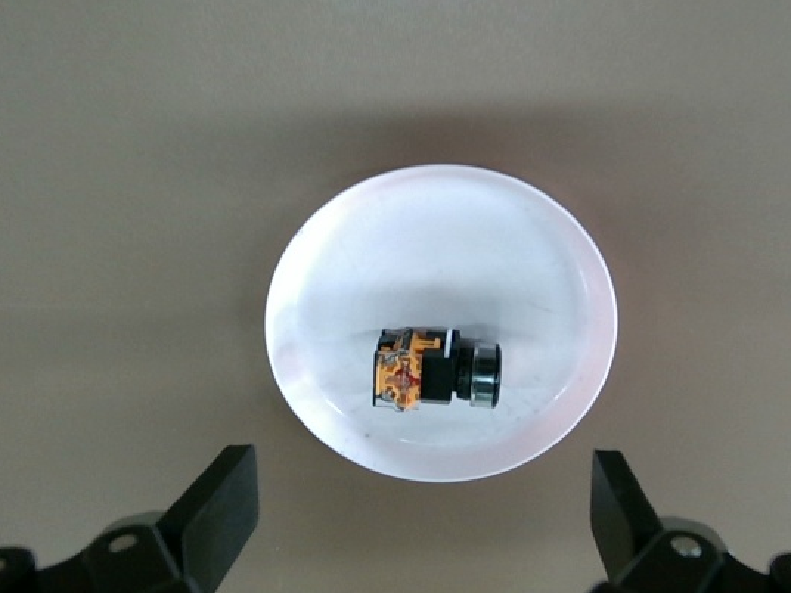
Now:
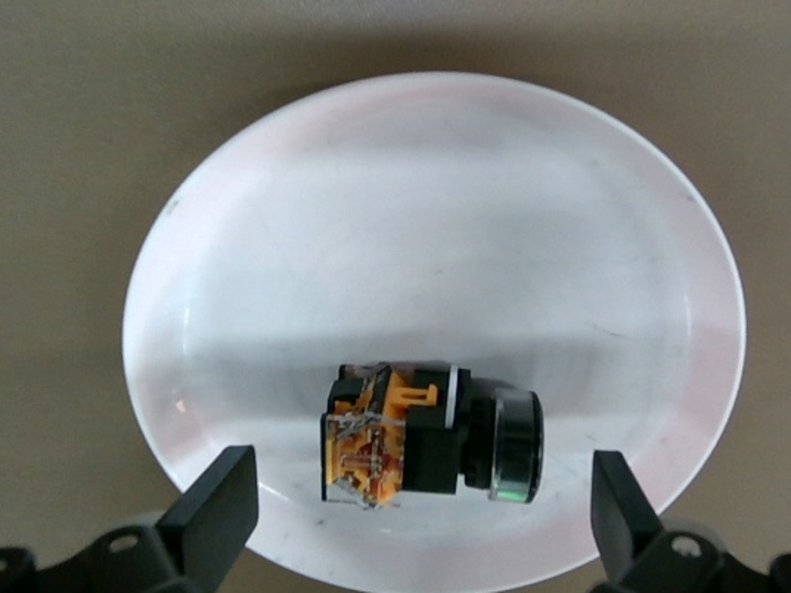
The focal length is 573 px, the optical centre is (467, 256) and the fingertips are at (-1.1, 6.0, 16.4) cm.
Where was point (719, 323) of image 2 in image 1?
[604, 305]
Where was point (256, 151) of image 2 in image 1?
[341, 205]
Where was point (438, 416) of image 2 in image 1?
[440, 352]
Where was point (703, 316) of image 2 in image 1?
[596, 297]
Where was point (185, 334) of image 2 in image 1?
[294, 309]
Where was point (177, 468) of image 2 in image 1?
[287, 389]
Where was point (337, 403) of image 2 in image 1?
[382, 347]
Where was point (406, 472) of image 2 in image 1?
[422, 387]
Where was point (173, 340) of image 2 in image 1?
[288, 312]
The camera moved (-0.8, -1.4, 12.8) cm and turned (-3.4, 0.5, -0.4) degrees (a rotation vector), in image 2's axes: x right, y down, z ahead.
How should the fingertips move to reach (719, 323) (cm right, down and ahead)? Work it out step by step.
Same point in image 1: (604, 305)
Lens distortion: small
With the camera's turn undone = (604, 305) rotated by (3.4, -0.5, 0.4) degrees = (598, 272)
Shift in x = 598 − 719 = -121 px
Pixels from centre = 598 − 467 = 131 px
Depth = (focal length × move right − pixels from centre × move ahead) / shift = (573 × (-0.8) − 131 × 12.8) / (-121) = (-458.4 − 1676.8) / (-121) = -2135.2 / (-121) = 17.6 cm
Right of the camera = (x − centre x) × depth / focal length = (719 − 467) × 17.6 / 573 = 7.7 cm
Down from the camera = (y − centre y) × depth / focal length = (323 − 256) × 17.6 / 573 = 2.1 cm
From the fingertips = (right, down, depth) − fingertips = (7.7, 2.1, 17.6) − (-1.1, 6.0, 16.4) = (8.8, -3.9, 1.2) cm
Would closing now pinch that exact spot? no
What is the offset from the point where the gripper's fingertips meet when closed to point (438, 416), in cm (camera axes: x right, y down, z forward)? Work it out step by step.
Same point in image 1: (440, 352)
Lens distortion: small
With the camera's turn undone = (440, 352) rotated by (3.4, -0.5, 0.4) degrees = (435, 317)
Shift in y = 317 − 416 = -99 px
Pixels from centre = 317 − 256 = 61 px
Depth = (focal length × move down − pixels from centre × move ahead) / shift = (573 × (-1.4) − 61 × 12.8) / (-99) = (-802.2 − 780.8) / (-99) = -1583 / (-99) = 16.0 cm
Right of the camera = (x − centre x) × depth / focal length = (438 − 467) × 16.0 / 573 = -0.8 cm
Down from the camera = (y − centre y) × depth / focal length = (416 − 256) × 16.0 / 573 = 4.5 cm
From the fingertips = (right, down, depth) − fingertips = (-0.8, 4.5, 16.0) − (-1.1, 6.0, 16.4) = (0.3, -1.5, -0.4) cm
Would closing now pinch that exact spot? maybe
